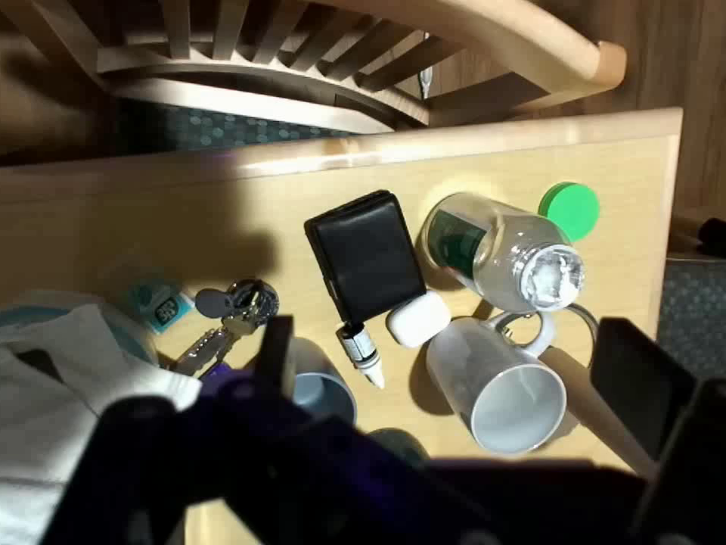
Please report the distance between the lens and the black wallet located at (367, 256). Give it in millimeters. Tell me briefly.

That's 508 millimetres.

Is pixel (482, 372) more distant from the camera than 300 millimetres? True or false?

True.

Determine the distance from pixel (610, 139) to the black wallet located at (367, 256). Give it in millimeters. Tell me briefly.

My estimate is 275 millimetres.

